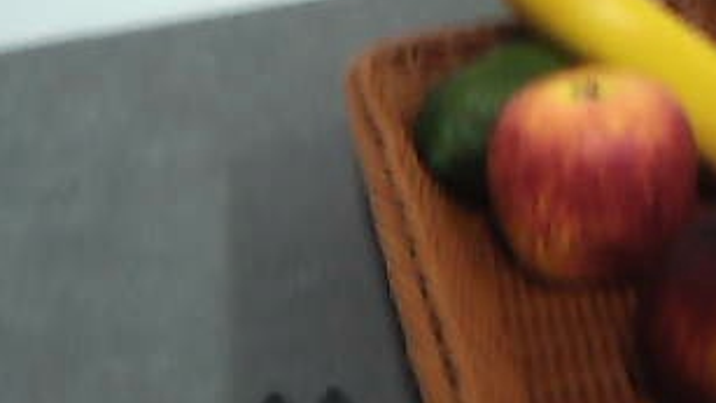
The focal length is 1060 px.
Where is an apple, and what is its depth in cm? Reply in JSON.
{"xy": [593, 157], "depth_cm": 33.2}
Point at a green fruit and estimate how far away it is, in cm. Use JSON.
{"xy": [453, 131], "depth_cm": 40.0}
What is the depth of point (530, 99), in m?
0.35
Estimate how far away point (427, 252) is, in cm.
30.5
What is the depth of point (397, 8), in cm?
69.3
